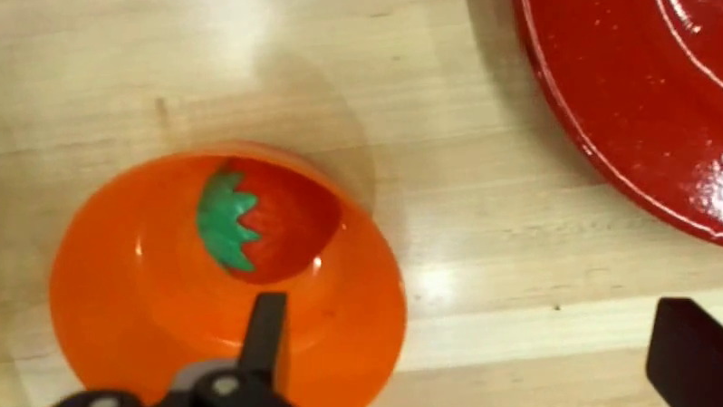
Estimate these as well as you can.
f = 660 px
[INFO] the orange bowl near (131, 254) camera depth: 246 millimetres.
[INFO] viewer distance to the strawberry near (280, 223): 246 millimetres.
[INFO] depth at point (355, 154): 249 millimetres.
